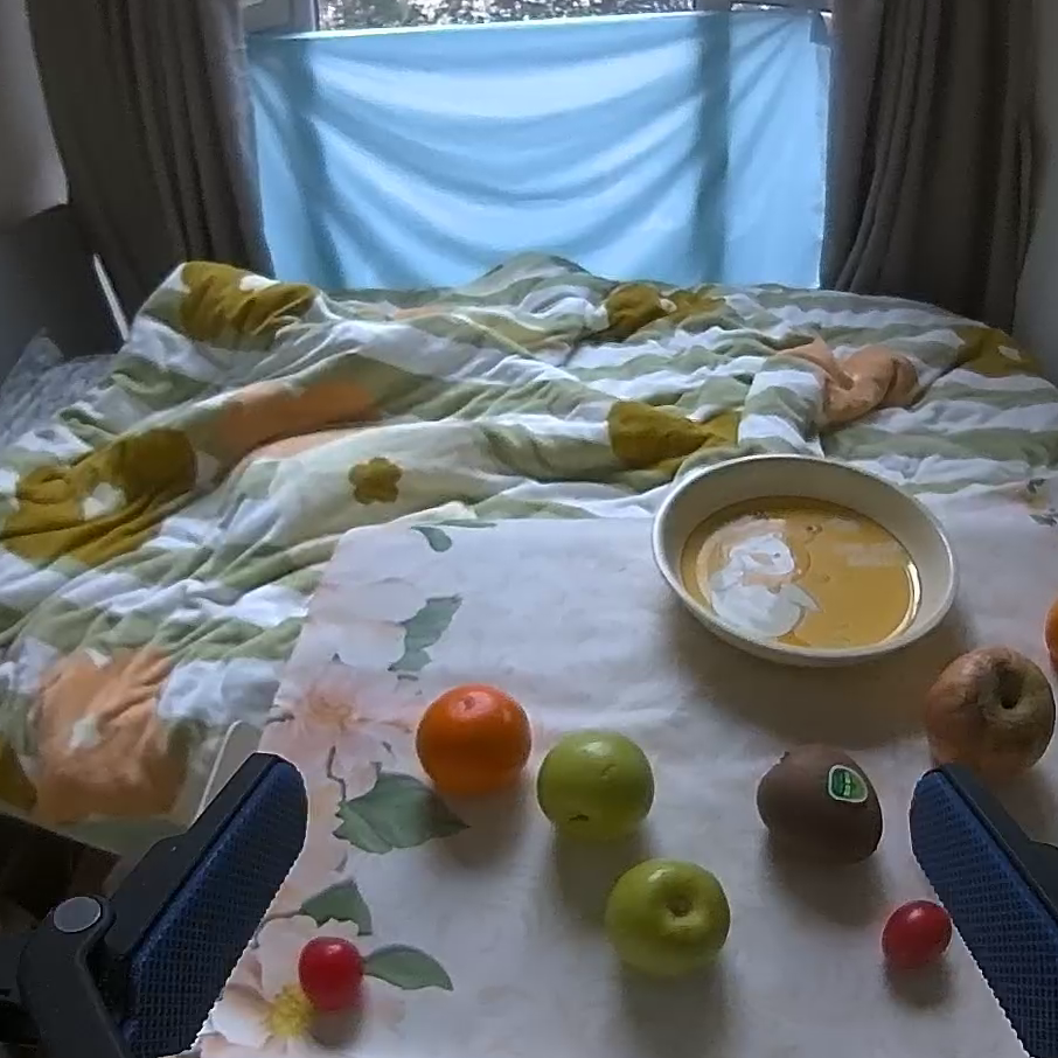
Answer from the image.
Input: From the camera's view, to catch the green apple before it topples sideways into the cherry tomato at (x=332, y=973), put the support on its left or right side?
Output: Left.
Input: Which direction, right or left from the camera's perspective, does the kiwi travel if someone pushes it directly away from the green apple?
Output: Right.
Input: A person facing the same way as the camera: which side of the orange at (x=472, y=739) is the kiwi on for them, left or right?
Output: Right.
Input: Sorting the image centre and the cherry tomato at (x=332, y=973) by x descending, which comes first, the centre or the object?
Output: The centre.
